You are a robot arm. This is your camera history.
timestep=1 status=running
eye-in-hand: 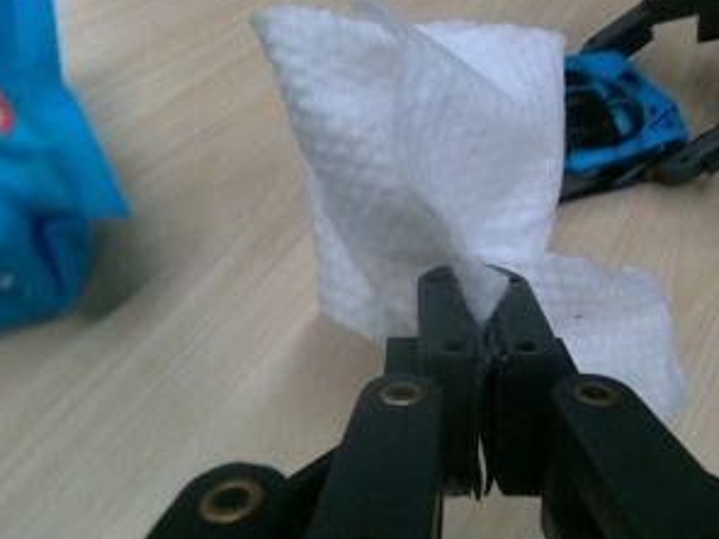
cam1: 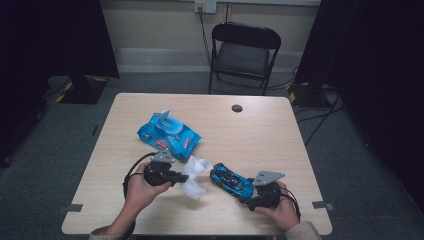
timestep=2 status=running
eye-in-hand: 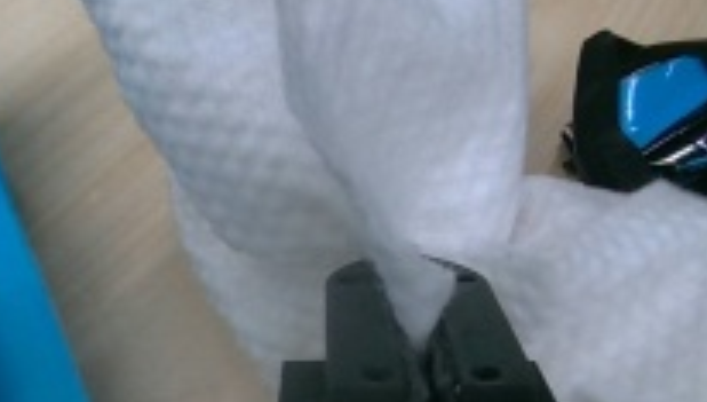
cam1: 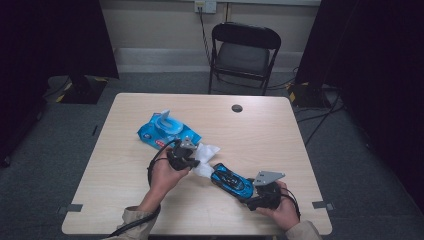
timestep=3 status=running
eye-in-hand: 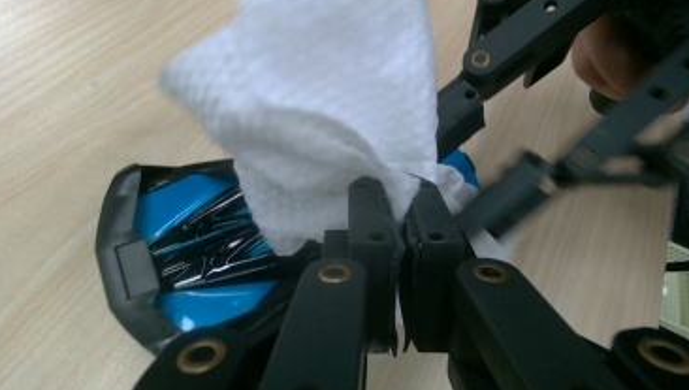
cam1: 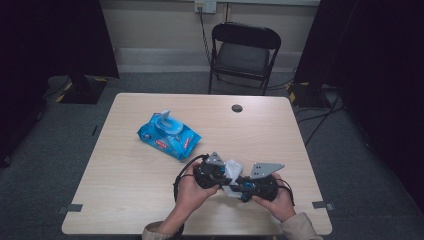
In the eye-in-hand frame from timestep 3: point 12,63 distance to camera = 0.183 metres
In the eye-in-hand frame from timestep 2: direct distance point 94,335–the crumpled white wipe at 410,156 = 0.092 metres
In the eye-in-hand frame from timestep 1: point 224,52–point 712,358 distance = 0.248 metres
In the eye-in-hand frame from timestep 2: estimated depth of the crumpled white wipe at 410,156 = 0.094 metres
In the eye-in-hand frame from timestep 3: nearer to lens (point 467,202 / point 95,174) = point 467,202
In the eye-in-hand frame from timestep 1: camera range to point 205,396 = 0.168 metres
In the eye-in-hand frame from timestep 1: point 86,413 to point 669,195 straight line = 0.253 metres
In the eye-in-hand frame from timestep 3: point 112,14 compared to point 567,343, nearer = point 567,343
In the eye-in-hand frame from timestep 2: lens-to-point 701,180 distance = 0.151 metres
